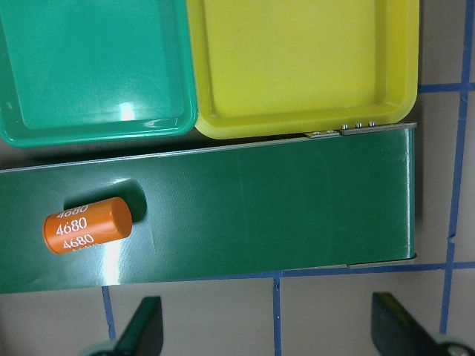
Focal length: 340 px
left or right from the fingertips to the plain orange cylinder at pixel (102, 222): left
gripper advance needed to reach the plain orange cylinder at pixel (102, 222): 0.21 m
